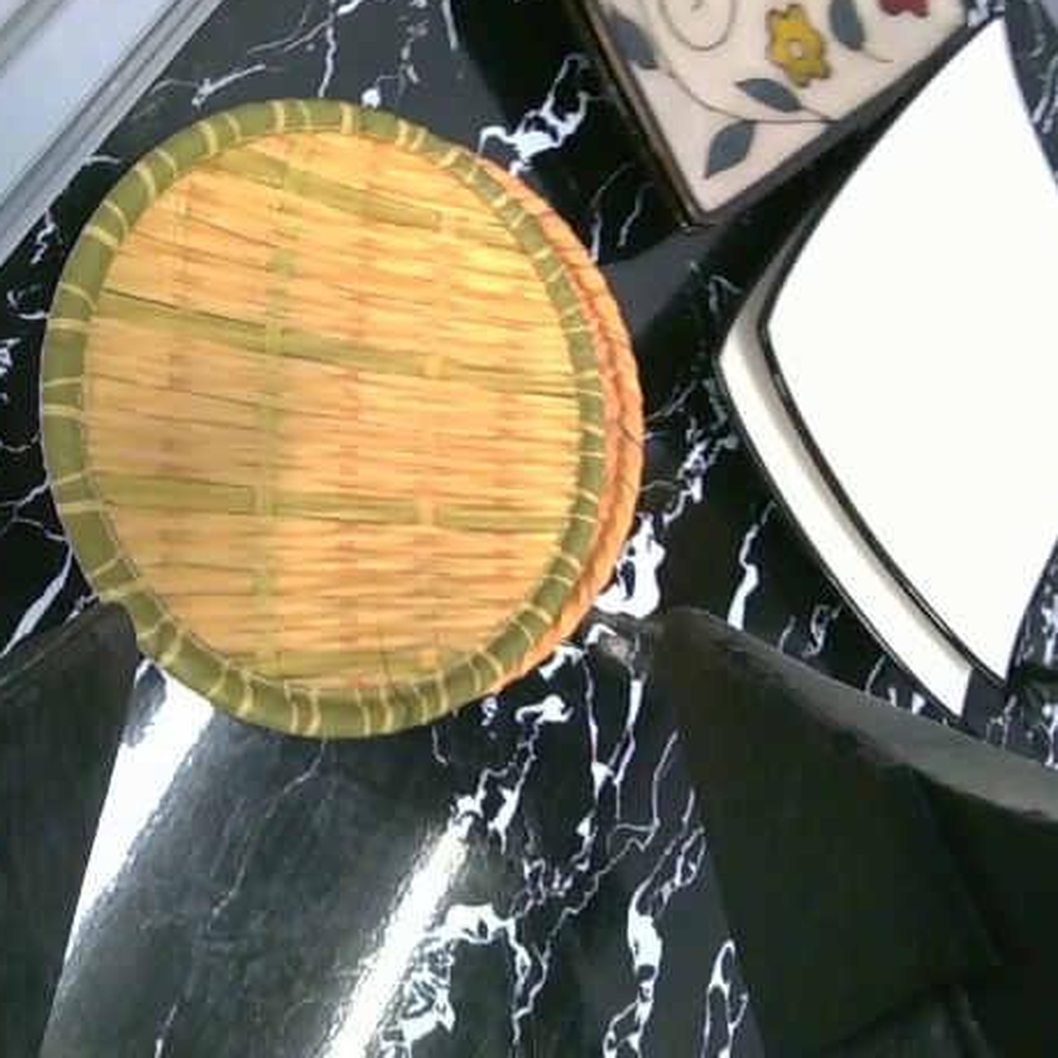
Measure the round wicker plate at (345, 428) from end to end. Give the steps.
Real size ~ 17.6 cm
Opposite edges: (341, 105), (341, 735)
Apparent size = 735 - 105 = 630 px
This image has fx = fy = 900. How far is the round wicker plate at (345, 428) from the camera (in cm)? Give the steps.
Depth = focal length * real size / apparent size = 900 * 17.6 / 630 = 25.1 cm
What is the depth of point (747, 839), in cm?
11.5
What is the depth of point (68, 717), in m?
0.117
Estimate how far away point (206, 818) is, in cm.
27.0
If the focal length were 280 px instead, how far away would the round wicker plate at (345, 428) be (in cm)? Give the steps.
Depth = focal length * real size / apparent size = 280 * 17.6 / 630 = 7.8 cm
